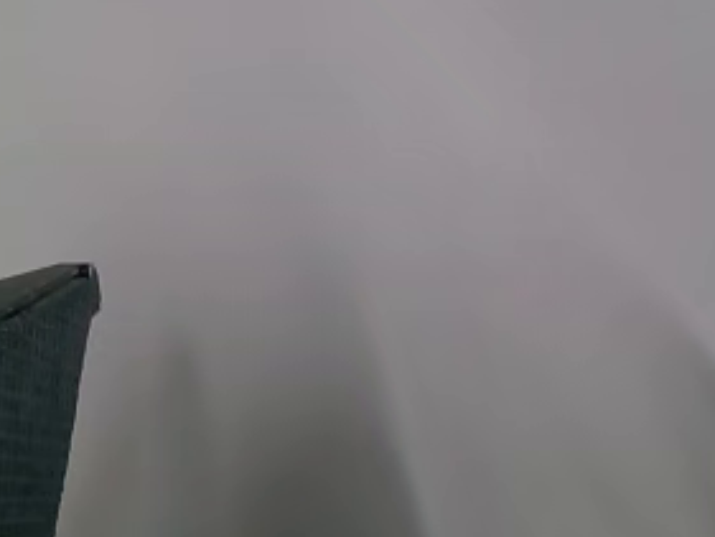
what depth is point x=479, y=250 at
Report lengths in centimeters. ~16.3 cm
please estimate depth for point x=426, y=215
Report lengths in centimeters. ~16.7 cm
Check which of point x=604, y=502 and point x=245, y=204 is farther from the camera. point x=245, y=204
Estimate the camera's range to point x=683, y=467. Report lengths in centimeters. ~13.9 cm
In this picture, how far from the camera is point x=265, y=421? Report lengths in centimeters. ~13.2 cm
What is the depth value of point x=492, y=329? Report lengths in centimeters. ~15.1 cm
